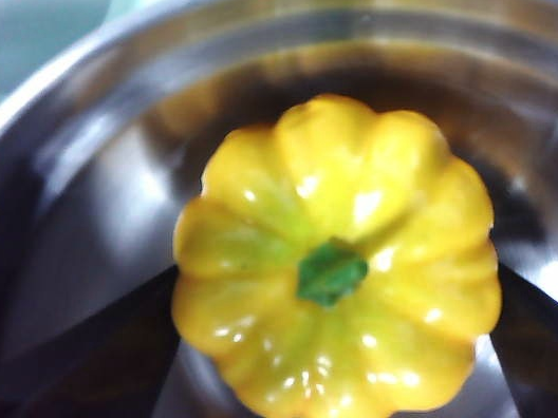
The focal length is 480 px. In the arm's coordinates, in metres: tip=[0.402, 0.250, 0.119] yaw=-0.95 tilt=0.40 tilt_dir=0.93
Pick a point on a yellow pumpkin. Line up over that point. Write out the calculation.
Yellow pumpkin: pixel (337, 260)
Spot straight below the gripper: (337, 277)
Gap right in the image: about 0.003 m
Gap up in the image: about 0.009 m
Image right, in the arm's axes = (cos(yaw), sin(yaw)) = (cos(-0.95), sin(-0.95)) = (0.582, -0.813)
Image up, in the arm's axes = (-sin(yaw), cos(yaw)) = (0.813, 0.582)
Move = gap right * image right + gap up * image up = 0.003 * (0.582, -0.813) + 0.009 * (0.813, 0.582) = (0.009, 0.003) m
Goal = tip + move = (0.402, 0.250) + (0.009, 0.003) = (0.411, 0.253) m
Distance to move = sqrt(0.009^2 + 0.003^2) = 0.009 m
Lined up before moving (within 0.02 m)? 0.009 < 0.02, so yes
